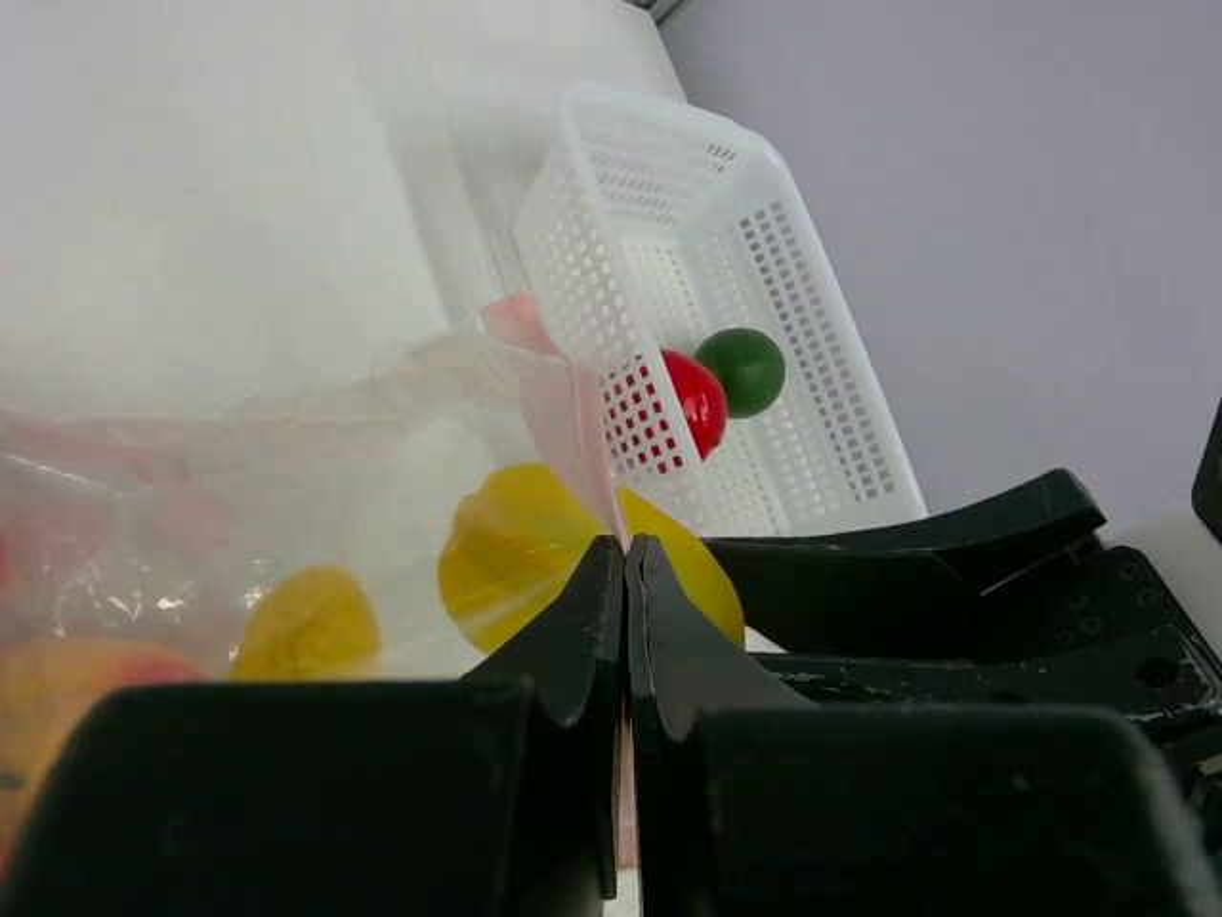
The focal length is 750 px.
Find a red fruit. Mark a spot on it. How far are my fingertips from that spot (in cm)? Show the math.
Where the fingertips would meet: pixel (625, 556), depth ≈ 14.9 cm
Red fruit: pixel (701, 396), depth ≈ 45.4 cm
Ahead = object depth - fingertip depth = 45.4 - 14.9 = 30.5 cm
Right of the fingertips ≈ 4.8 cm
Down from the fingertips ≈ -5.8 cm
Distance = √(ahead² + right² + down²) = √(30.5² + 4.8² + (-5.8)²) = 31.4 cm
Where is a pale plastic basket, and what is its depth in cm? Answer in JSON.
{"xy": [663, 230], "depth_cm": 61.4}
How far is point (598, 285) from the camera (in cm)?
41.8
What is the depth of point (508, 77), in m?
0.55
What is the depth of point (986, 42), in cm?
61.1
